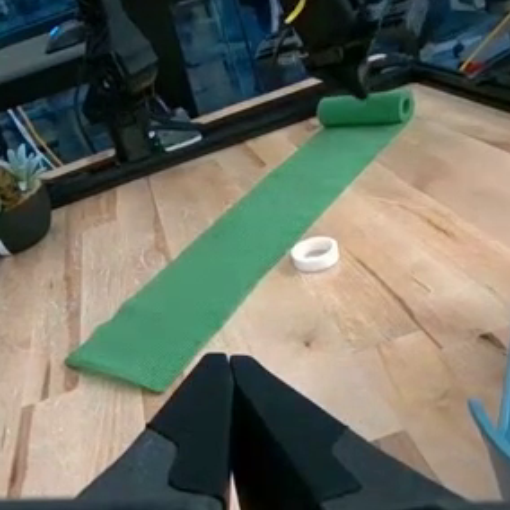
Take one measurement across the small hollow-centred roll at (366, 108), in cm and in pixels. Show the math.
True size ≈ 10.4 cm
Opposite edges: (318, 114), (411, 104)
Size in the image = √((411 − 318)² + (114 − 104)²) = 94 px
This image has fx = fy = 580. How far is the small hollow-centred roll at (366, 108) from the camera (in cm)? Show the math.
Depth = focal length × true size / size in the image = 580 × 10.4 / 94 = 64.2 cm
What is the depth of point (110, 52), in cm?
65.5
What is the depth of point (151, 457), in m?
0.067
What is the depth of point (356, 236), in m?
0.458
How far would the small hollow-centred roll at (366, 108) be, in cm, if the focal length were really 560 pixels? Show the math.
Depth = focal length × true size / size in the image = 560 × 10.4 / 94 = 62.0 cm
